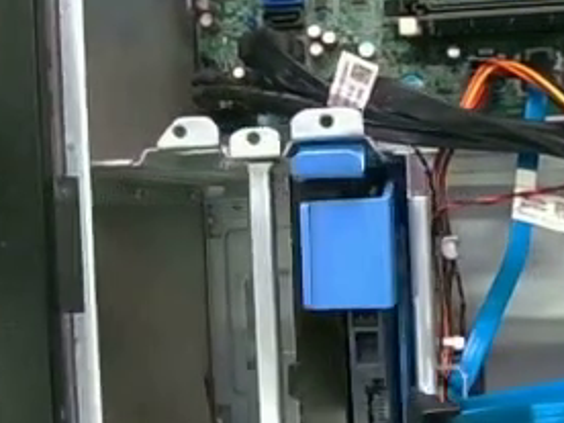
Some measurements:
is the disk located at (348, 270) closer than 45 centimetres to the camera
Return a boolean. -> true
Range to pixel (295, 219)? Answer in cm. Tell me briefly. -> 19.7 centimetres from the camera.
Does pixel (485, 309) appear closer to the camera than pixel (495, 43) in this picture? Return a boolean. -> true
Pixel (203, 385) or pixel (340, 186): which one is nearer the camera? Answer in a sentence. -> The nearer one is pixel (340, 186).
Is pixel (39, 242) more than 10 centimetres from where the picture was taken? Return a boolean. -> true
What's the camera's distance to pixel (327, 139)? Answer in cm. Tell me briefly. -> Roughly 19.4 centimetres from the viewpoint.
